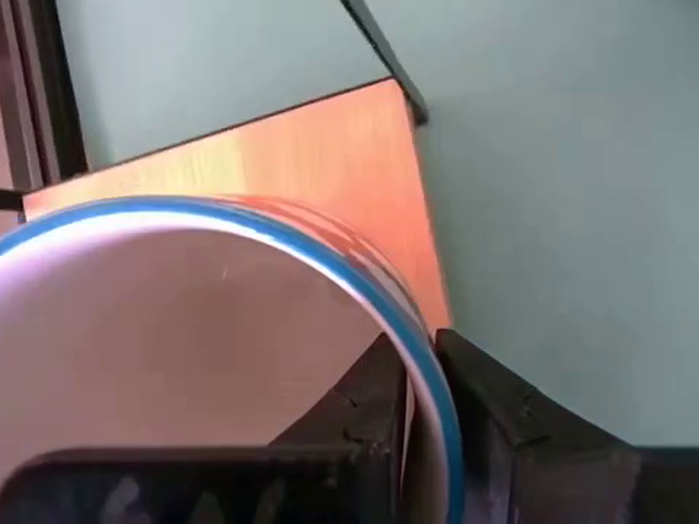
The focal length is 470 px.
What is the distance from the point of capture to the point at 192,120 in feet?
0.88

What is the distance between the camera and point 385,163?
0.18 metres

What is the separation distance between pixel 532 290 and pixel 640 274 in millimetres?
45

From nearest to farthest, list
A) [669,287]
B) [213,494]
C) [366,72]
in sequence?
1. [213,494]
2. [669,287]
3. [366,72]

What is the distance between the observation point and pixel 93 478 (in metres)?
0.04

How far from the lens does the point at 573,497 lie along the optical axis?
4.2 cm

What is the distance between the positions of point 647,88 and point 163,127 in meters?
0.24

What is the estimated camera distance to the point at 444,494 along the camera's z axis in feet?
0.24

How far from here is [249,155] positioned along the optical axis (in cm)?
20.1

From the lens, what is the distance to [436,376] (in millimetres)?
73

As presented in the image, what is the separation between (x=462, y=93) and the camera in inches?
8.60

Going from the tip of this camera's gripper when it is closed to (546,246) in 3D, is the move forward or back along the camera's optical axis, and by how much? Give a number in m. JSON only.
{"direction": "forward", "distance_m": 0.101}

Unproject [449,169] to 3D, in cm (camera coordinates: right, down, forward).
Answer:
(4.8, -4.4, 22.2)

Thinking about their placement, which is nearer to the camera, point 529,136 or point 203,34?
point 529,136

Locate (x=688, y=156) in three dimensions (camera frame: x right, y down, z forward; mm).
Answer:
(142, -44, 188)

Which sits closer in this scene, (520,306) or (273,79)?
(520,306)

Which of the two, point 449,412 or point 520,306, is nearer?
point 449,412

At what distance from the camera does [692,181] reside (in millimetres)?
188

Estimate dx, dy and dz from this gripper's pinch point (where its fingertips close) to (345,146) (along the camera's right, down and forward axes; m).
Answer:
(-0.018, -0.066, 0.078)

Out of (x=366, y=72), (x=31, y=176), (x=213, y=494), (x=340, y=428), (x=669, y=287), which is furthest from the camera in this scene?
(x=31, y=176)

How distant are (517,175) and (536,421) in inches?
6.67

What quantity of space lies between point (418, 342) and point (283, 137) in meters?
0.14

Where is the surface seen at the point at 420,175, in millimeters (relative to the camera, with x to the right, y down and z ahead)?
(27, -33, 179)

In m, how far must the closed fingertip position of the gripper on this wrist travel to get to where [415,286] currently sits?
0.07

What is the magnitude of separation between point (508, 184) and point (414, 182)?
6.0cm

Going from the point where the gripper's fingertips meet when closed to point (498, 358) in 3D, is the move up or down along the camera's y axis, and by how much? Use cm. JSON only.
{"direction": "down", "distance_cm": 2.6}
